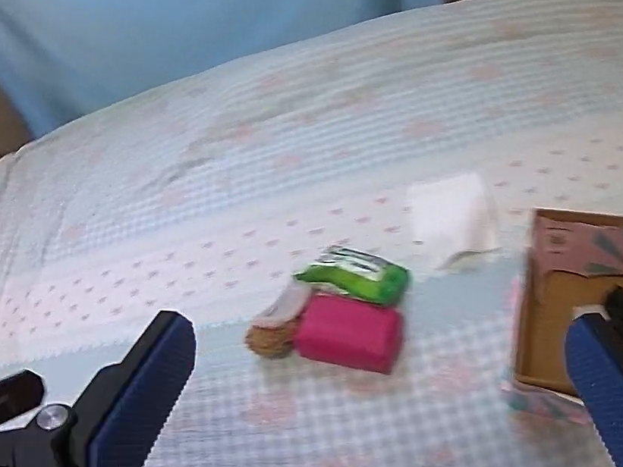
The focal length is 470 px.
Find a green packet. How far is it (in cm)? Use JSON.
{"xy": [356, 274], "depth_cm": 47.8}
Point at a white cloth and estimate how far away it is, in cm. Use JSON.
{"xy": [451, 217], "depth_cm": 55.4}
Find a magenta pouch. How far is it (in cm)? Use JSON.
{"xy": [347, 336], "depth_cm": 44.1}
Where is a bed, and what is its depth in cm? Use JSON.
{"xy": [298, 465], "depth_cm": 39.6}
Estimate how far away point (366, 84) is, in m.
0.74
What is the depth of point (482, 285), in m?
0.49
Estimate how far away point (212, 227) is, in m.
0.61
